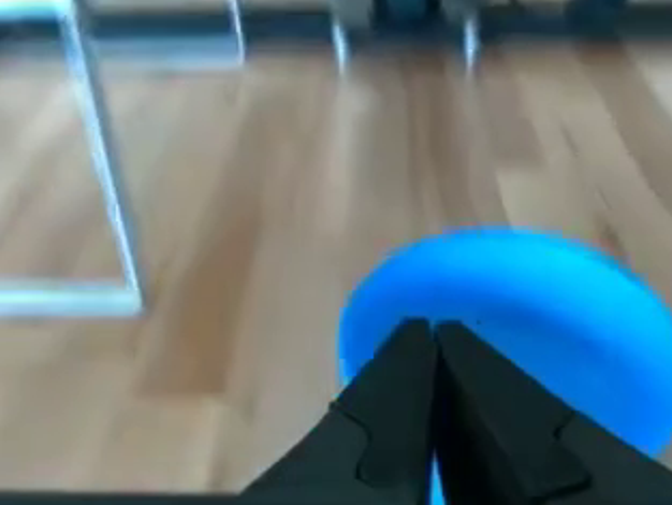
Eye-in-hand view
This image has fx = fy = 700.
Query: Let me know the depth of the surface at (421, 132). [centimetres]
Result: 44.4
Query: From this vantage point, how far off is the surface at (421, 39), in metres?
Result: 0.554
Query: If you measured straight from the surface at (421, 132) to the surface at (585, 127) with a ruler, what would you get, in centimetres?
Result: 10.6
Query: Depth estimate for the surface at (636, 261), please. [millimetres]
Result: 329
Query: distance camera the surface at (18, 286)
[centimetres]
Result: 33.6
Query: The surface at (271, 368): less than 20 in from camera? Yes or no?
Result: Yes.
